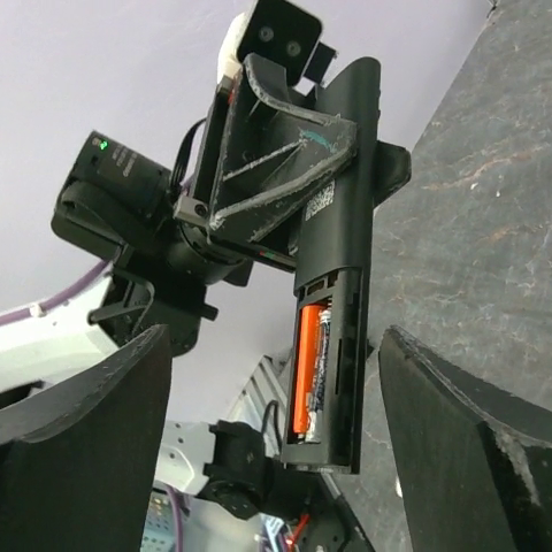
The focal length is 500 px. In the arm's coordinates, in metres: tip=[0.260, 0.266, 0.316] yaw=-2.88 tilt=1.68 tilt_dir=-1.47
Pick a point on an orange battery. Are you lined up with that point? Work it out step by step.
Orange battery: pixel (312, 311)
Where the gripper would land, going straight down: (322, 356)
Offset right in the picture ≈ 0.001 m
Offset up in the picture ≈ 0.018 m
Picture right, in the arm's axes = (cos(yaw), sin(yaw)) = (cos(-2.88), sin(-2.88)) = (-0.966, -0.259)
Picture up, in the arm's axes = (-sin(yaw), cos(yaw)) = (0.259, -0.966)
Move = offset right × picture right + offset up × picture up = 0.001 × (-0.966, -0.259) + 0.018 × (0.259, -0.966) = (0.004, -0.018) m
Target = tip + move = (0.260, 0.266) + (0.004, -0.018) = (0.264, 0.248) m
Distance to move = √(0.004² + (-0.018)²) = 0.018 m
Lined up (within 0.02 m)? 0.018 < 0.02, so yes
